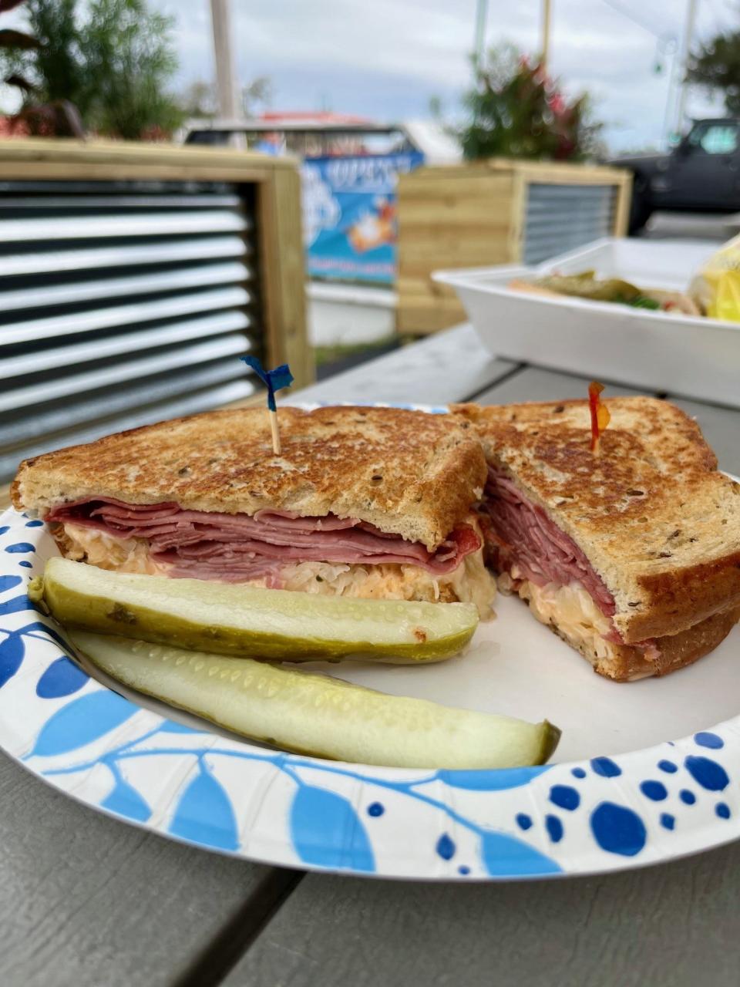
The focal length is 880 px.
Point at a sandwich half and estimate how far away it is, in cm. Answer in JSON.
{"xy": [275, 506], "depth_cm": 23.5}
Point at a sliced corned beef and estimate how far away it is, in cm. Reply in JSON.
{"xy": [257, 538], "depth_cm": 24.2}
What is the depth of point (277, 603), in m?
0.200
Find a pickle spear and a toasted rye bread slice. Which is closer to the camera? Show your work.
Pickle spear: at (319, 709), depth ≈ 17.4 cm
Toasted rye bread slice: at (303, 478), depth ≈ 24.2 cm
Compare the depths: 17.4 < 24.2
Closer: pickle spear
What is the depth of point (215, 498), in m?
0.237
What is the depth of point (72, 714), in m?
0.166
